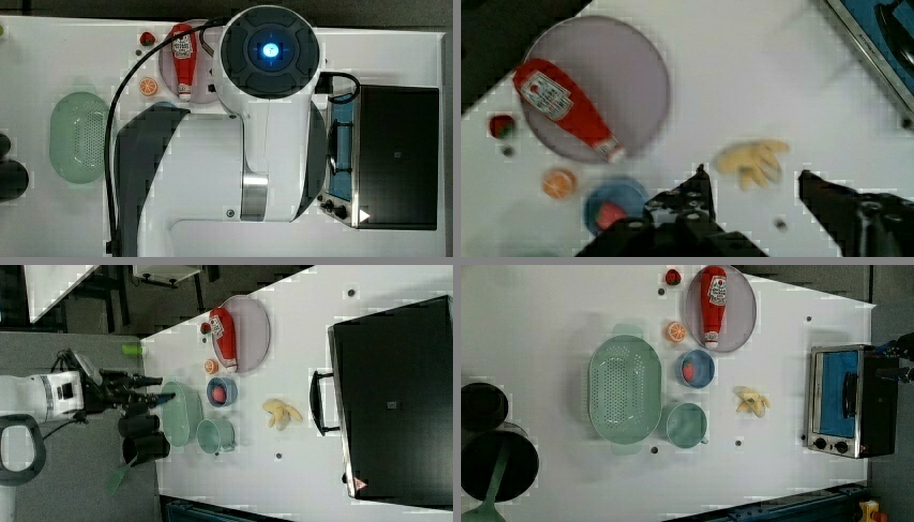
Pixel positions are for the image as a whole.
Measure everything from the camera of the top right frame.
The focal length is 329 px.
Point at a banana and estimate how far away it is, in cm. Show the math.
Position in the image: (752, 161)
Edge pixels: (749, 143), (760, 187)
Size in pixels = √((760 − 749)² + (187 − 143)²) = 45 px
Real size ≈ 8.0 cm
Depth = focal length × real size / size in pixels = 329 × 8.0 / 45 = 58.5 cm
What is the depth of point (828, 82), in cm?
59.1
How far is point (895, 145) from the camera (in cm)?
58.8
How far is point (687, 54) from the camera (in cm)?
59.9
